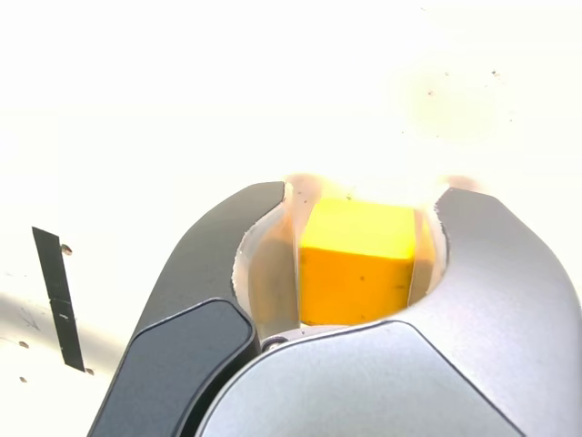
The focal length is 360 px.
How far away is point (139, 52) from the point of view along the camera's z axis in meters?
0.15

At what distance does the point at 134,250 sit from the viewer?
209 millimetres

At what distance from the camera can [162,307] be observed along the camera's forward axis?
0.244ft

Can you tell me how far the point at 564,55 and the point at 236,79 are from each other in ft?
0.37

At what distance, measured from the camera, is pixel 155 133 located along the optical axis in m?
0.17

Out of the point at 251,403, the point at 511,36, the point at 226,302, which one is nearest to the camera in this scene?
the point at 251,403

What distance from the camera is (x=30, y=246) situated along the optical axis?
0.23 m

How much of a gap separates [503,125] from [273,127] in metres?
0.09

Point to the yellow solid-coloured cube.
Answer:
[355,264]

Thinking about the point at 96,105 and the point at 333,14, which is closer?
the point at 333,14

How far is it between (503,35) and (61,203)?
0.23 metres

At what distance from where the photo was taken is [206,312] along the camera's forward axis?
7.2 cm

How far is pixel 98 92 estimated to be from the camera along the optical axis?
162 mm

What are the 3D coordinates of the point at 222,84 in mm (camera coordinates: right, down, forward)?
(-27, -55, 145)

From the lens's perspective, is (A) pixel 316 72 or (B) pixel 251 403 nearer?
(B) pixel 251 403

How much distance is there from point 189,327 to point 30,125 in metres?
0.17

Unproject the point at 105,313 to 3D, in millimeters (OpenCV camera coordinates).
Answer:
(-129, 67, 250)

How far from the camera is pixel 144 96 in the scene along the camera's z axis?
15.7 centimetres
